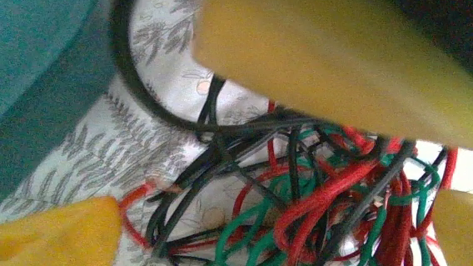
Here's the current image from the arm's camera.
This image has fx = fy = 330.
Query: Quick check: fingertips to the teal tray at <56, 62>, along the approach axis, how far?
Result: 0.030 m.
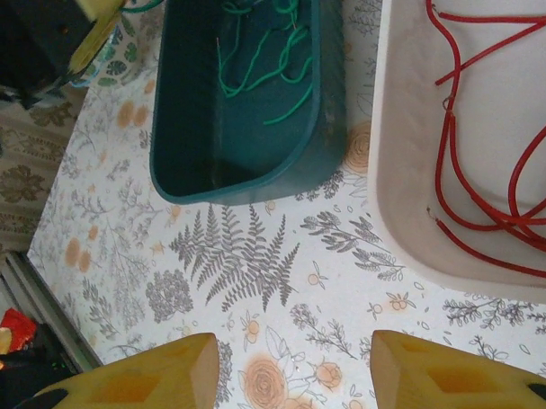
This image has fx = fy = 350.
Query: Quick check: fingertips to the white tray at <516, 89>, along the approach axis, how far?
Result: 0.144 m.
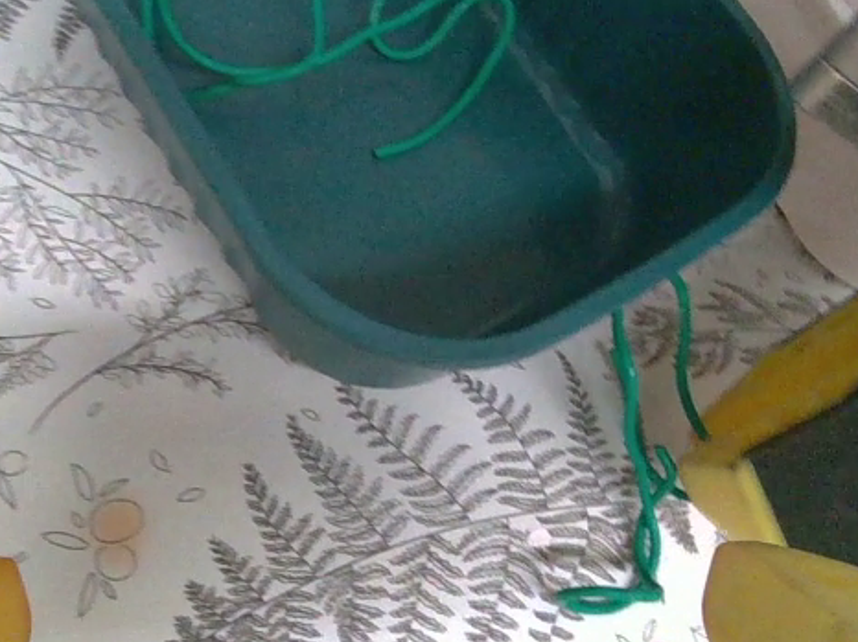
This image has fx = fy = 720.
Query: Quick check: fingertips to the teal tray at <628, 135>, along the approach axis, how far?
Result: 0.175 m.
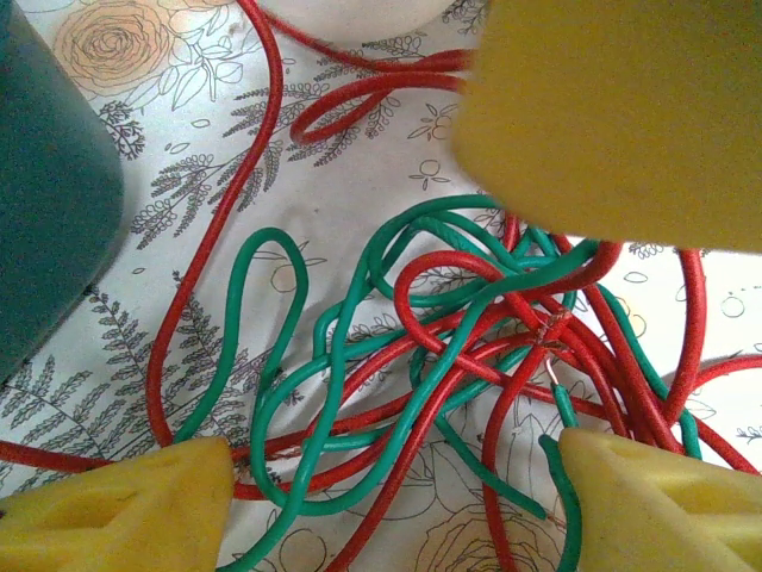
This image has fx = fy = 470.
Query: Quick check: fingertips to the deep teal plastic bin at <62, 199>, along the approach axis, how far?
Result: 0.027 m.
